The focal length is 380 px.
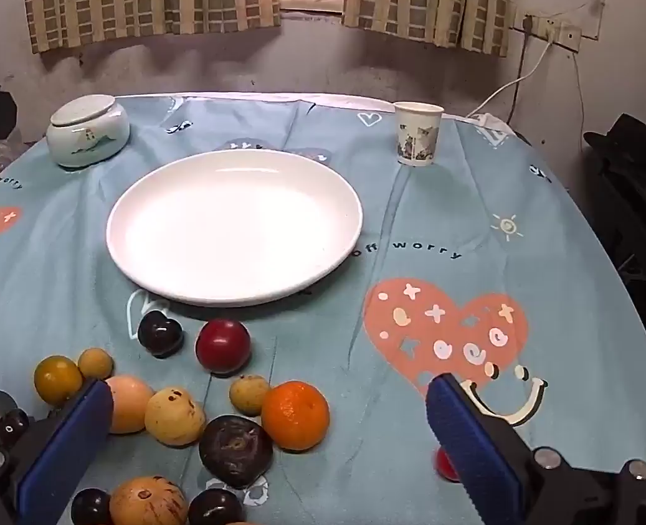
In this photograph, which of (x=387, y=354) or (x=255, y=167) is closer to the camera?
(x=387, y=354)

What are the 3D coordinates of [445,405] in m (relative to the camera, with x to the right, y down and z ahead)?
(0.037, 0.041, 0.103)

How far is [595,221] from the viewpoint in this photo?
125.6 centimetres

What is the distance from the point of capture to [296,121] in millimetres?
593

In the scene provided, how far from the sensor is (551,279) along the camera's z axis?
0.36 meters

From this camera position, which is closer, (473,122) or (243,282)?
(243,282)

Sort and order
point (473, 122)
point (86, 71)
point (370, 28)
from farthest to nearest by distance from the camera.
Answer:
point (86, 71) > point (370, 28) > point (473, 122)

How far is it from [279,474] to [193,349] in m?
0.12

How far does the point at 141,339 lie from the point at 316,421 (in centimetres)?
14.9

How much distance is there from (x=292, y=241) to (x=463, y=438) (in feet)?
1.00

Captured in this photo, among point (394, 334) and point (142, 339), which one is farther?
point (394, 334)

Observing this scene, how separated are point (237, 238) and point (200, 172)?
123mm

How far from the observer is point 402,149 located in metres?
0.52

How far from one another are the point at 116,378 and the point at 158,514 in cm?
10.4

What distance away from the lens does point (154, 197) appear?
0.40 m

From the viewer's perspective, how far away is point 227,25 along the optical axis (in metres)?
0.89

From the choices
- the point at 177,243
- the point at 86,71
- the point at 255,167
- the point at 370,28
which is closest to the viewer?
the point at 177,243

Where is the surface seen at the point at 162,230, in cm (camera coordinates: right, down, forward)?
(-16.7, -3.5, 37.6)

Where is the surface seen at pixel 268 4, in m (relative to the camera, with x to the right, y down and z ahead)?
(-0.129, -0.736, 0.907)

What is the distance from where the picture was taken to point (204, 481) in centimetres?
20.7

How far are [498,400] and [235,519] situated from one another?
20.8 cm

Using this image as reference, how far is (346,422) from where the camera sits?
0.817 ft

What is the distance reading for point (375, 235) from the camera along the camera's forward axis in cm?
40.0
